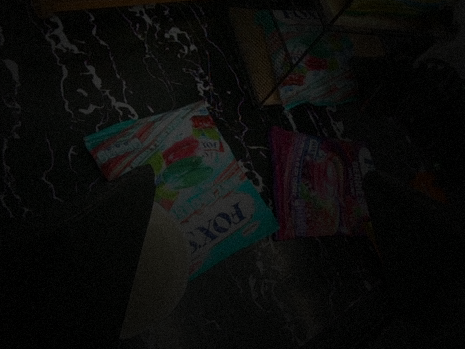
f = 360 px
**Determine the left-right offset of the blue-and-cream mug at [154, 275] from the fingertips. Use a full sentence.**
Compared with the fingertips, the blue-and-cream mug at [154, 275] sits off to the side by 6.8 cm to the left.

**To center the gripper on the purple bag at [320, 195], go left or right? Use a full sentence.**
Relative to the end effector, the purple bag at [320, 195] falls on the right.

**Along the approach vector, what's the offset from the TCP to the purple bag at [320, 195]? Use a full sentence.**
Looking down the gripper's axis, the fingertips are behind the purple bag at [320, 195] by 13.3 cm.

